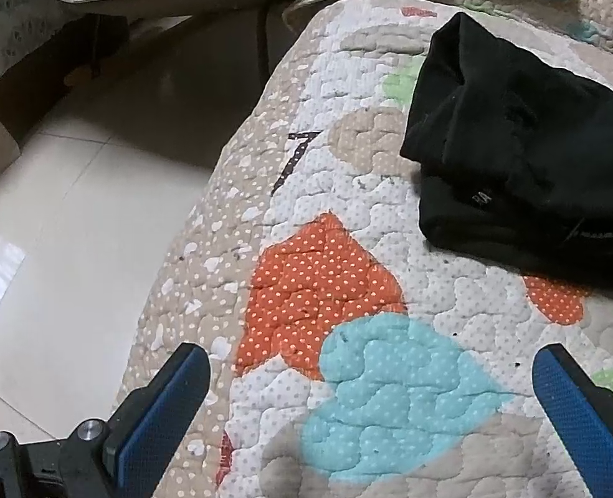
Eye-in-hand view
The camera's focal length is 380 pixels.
- Guess how far the point at (309, 389) is from the lens. [inches]
- About 6.8 inches
- Of the point at (133, 237) and the point at (378, 320), which is a longer way from the camera?
- The point at (133, 237)
- Give me the range from the camera to the point at (385, 202). [inches]
- About 9.1 inches
- Compute the depth of the point at (274, 167) in camera coordinates. [inches]
- About 10.5 inches
- The point at (454, 333) — depth, in inches?
- About 7.2 inches
- Camera-to-point at (555, 475) range, in inches?
- About 5.3 inches
- Checking: how far is the point at (378, 320) from the point at (454, 333), in inches?
- About 1.6 inches
